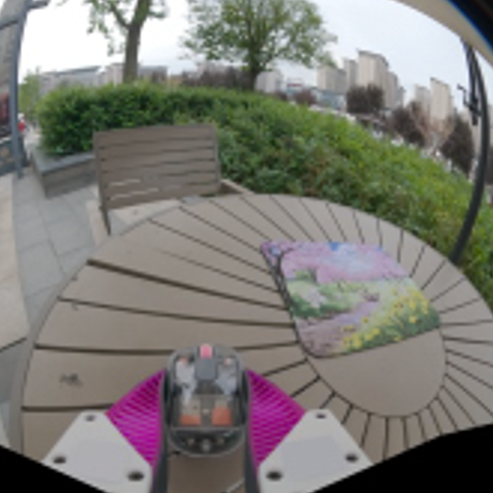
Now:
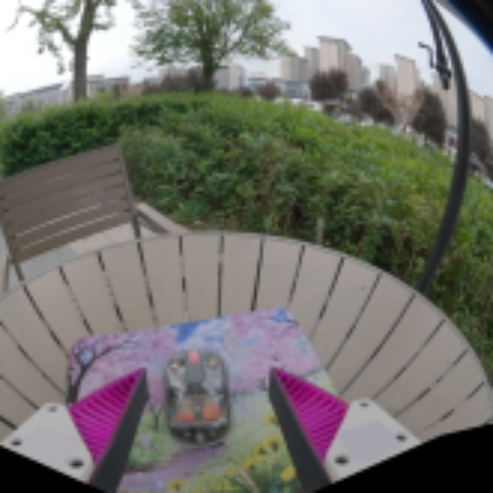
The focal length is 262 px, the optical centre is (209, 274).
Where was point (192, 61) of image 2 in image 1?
[239, 60]
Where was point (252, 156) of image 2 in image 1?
[303, 158]
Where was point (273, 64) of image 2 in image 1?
[313, 72]
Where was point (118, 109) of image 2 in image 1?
[170, 96]
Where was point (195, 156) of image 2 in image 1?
[247, 151]
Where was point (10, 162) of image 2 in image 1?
[59, 132]
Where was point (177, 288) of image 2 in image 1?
[314, 225]
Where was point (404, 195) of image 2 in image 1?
[432, 210]
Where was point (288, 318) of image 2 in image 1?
[384, 251]
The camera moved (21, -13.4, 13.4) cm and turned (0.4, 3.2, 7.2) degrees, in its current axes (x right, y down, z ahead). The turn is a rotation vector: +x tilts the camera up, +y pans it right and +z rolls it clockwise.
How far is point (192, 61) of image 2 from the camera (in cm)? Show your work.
In image 1: (239, 60)
Lens distortion: too large to triangulate
Estimated depth ≈ 449.8 cm
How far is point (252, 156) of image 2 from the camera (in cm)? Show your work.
In image 1: (303, 158)
Lens distortion: too large to triangulate
Estimated depth ≈ 179.8 cm
